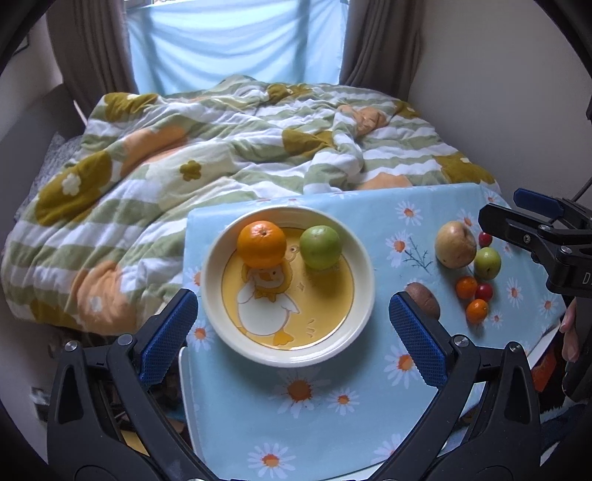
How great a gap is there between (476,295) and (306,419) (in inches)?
11.85

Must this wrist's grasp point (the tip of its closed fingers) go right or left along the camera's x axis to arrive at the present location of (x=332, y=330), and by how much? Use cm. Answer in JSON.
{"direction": "right", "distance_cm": 4.3}

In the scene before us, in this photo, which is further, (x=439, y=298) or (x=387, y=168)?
(x=387, y=168)

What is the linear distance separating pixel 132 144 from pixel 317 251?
68.9cm

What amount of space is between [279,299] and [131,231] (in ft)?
1.628

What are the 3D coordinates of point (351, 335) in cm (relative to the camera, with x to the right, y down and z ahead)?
(5.8, 11.1, 20.9)

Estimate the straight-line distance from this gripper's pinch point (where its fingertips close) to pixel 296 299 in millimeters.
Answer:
137

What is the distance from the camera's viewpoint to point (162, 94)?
1.087m

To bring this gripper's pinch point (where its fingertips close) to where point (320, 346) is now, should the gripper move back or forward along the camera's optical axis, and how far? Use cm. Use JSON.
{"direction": "forward", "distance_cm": 8.6}

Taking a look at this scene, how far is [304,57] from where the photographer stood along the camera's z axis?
114.1 centimetres

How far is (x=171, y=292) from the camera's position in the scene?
41.3cm

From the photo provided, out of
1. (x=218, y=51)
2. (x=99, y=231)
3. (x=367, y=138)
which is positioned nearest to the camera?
(x=99, y=231)

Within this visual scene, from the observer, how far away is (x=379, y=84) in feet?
3.932

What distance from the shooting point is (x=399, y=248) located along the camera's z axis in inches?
12.30

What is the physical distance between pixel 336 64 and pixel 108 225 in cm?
151.8

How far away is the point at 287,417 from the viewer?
0.592ft

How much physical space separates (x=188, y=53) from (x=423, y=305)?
151.9 cm

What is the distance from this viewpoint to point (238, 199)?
1.731 feet

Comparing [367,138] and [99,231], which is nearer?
[99,231]

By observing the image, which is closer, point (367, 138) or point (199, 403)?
point (199, 403)

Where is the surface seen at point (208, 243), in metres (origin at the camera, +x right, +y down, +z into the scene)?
(-0.119, 0.024, 0.301)

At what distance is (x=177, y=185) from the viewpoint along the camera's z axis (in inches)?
22.71

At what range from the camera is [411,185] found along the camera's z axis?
0.613 metres

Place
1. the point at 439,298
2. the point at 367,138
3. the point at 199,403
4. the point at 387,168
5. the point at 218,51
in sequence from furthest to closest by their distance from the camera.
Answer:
the point at 218,51, the point at 367,138, the point at 387,168, the point at 439,298, the point at 199,403

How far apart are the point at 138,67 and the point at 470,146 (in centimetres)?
185.8

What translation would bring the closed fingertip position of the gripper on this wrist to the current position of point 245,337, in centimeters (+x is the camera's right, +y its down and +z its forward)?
(-5.3, 8.7, 9.4)

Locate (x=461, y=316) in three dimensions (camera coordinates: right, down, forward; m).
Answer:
(0.245, 0.132, 0.248)
